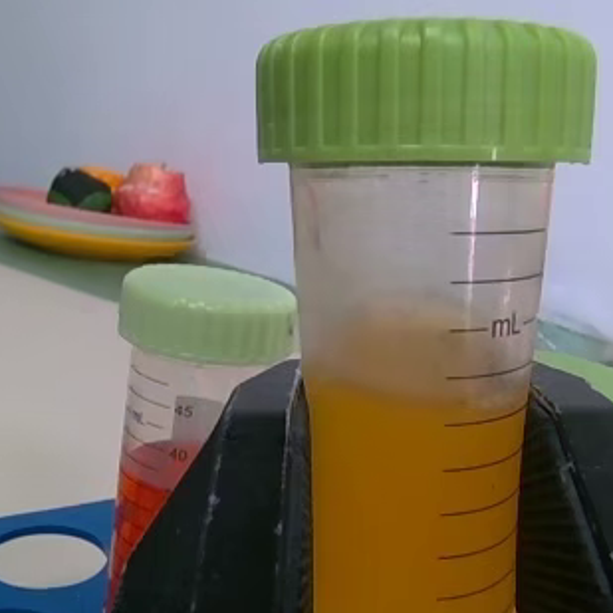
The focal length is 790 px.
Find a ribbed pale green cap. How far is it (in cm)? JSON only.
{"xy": [405, 88], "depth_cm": 6.7}
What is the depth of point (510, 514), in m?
0.08
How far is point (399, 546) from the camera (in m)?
0.08
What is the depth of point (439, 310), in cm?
7.3
